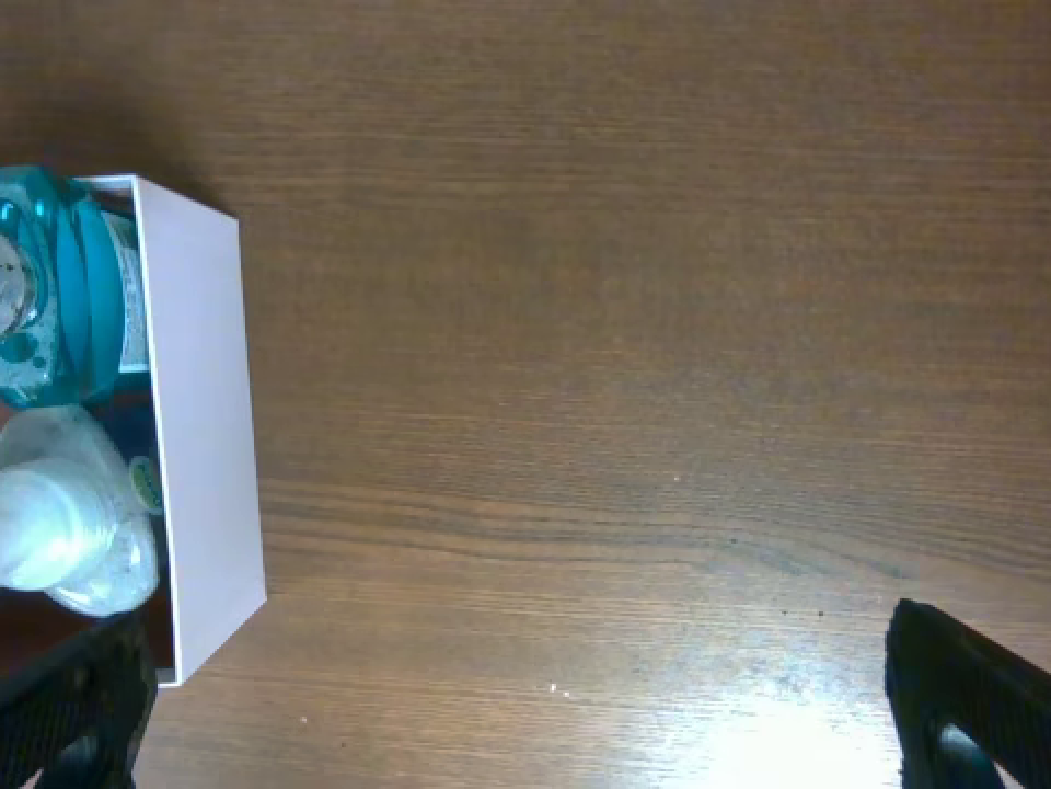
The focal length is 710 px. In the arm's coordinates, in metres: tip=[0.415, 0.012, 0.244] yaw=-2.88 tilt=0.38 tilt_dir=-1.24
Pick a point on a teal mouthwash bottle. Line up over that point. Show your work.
Teal mouthwash bottle: at (14, 281)
Spot straight below the gripper: (509, 440)
Offset right in the picture ≈ -0.139 m
Offset up in the picture ≈ 0.060 m
Picture right, in the arm's axes = (cos(yaw), sin(yaw)) = (cos(-2.88), sin(-2.88)) = (-0.966, -0.259)
Picture up, in the arm's axes = (-sin(yaw), cos(yaw)) = (0.259, -0.966)
Move = offset right × picture right + offset up × picture up = -0.139 × (-0.966, -0.259) + 0.060 × (0.259, -0.966) = (0.150, -0.022) m
Target = tip + move = (0.415, 0.012) + (0.150, -0.022) = (0.565, -0.010) m
Length of the move = √(0.150² + (-0.022)²) = 0.152 m
Lined up before moving (within 0.02 m)? 0.152 ≥ 0.02, so no
